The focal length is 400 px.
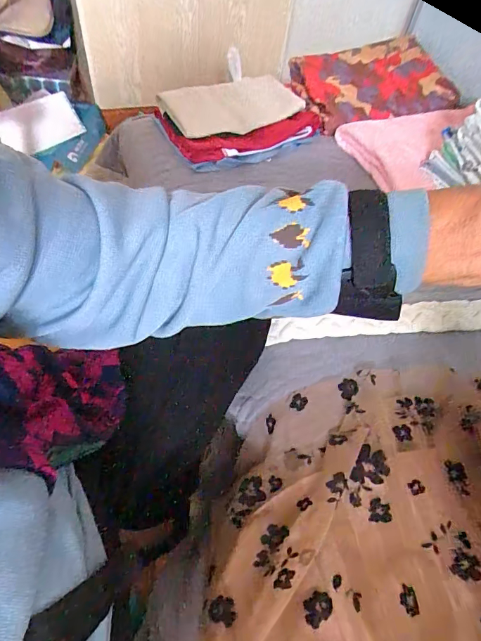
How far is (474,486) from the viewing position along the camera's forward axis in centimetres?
41.6

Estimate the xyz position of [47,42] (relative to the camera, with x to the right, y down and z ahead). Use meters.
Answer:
(-0.690, -0.994, 1.426)

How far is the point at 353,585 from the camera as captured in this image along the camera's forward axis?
0.358 metres

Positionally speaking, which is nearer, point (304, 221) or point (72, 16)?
point (304, 221)

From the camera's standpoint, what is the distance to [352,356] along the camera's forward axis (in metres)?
0.513

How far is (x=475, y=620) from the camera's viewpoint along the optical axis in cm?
34.6

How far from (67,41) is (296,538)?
202.1 cm

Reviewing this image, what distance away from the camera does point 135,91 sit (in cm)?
187.5

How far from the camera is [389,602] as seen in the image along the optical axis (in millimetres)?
354

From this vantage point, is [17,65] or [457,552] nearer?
[457,552]

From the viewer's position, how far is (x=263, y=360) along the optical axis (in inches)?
20.92

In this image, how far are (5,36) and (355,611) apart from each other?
1.852 meters

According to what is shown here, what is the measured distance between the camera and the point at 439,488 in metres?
0.421

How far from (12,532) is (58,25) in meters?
2.114

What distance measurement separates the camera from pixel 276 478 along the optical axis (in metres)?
0.448

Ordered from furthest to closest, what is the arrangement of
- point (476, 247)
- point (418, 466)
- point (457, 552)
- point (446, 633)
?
point (418, 466) → point (457, 552) → point (446, 633) → point (476, 247)

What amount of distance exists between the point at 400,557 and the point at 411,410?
6.16 inches

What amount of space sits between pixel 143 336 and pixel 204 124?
0.797 meters

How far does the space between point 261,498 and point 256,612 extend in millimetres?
112

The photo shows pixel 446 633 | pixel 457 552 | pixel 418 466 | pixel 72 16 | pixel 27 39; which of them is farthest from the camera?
pixel 72 16

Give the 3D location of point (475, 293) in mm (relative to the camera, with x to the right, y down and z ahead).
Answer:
(343, -39, 582)

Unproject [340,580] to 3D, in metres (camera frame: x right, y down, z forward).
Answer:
(0.090, 0.234, 0.359)

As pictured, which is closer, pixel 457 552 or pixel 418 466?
pixel 457 552
